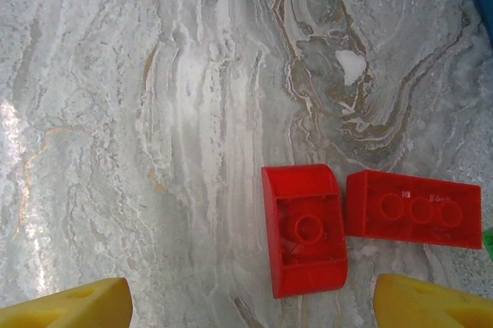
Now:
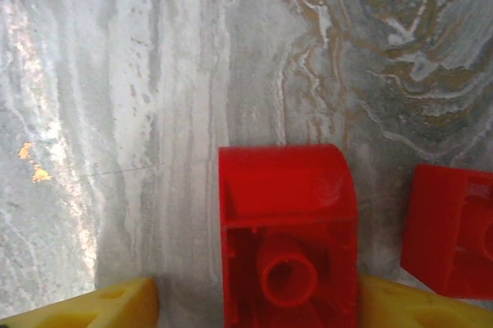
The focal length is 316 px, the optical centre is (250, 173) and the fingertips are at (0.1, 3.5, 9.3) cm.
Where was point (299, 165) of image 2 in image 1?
[306, 170]
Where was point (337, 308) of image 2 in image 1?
[334, 243]
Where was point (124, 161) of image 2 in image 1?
[207, 179]
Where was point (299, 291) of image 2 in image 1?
[314, 235]
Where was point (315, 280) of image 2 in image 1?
[322, 228]
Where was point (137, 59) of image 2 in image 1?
[214, 124]
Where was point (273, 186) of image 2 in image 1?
[295, 180]
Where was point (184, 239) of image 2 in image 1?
[241, 224]
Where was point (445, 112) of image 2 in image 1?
[377, 148]
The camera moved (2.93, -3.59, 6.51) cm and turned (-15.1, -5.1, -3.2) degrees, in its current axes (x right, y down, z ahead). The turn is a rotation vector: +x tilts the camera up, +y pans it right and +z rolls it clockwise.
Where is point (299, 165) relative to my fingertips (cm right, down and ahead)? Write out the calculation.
In image 1: (306, 170)
Lens distortion: small
Corrected for the turn = (306, 170) rotated by (15.1, 5.1, 3.2) degrees = (341, 88)
Disparity in y = 88 - 165 = -77 px
Pixels from centre = 88 - 173 = -85 px
Depth = (focal length * move down - pixels from centre * move ahead) / disparity = (316 * (-3.59) - (-85) * 6.51) / (-77) = (-1134.44 - (-553.35)) / (-77) = -581.09 / (-77) = 7.5 cm
Right of the camera = (x - centre x) * depth / focal length = (299 - 250) * 7.5 / 316 = 1.2 cm
Down from the camera = (y - centre y) * depth / focal length = (165 - 173) * 7.5 / 316 = -0.2 cm
From the fingertips = (right, down, depth) - fingertips = (1.2, -0.2, 7.5) - (0.1, 3.5, 9.3) = (1.1, -3.7, -1.8) cm
Between the fingers? no
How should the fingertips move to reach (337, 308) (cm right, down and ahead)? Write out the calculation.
In image 1: (334, 243)
Lens distortion: small
Corrected for the turn = (334, 243) rotated by (15.1, 5.1, 3.2) degrees = (361, 165)
Disparity in y = 165 - 308 = -143 px
Pixels from centre = 165 - 173 = -8 px
Depth = (focal length * move down - pixels from centre * move ahead) / disparity = (316 * (-3.59) - (-8) * 6.51) / (-143) = (-1134.44 - (-52.08)) / (-143) = -1082.36 / (-143) = 7.6 cm
Right of the camera = (x - centre x) * depth / focal length = (337 - 250) * 7.6 / 316 = 2.1 cm
Down from the camera = (y - centre y) * depth / focal length = (308 - 173) * 7.6 / 316 = 3.2 cm
From the fingertips = (right, down, depth) - fingertips = (2.1, 3.2, 7.6) - (0.1, 3.5, 9.3) = (2.0, -0.3, -1.7) cm
Between the fingers? maybe
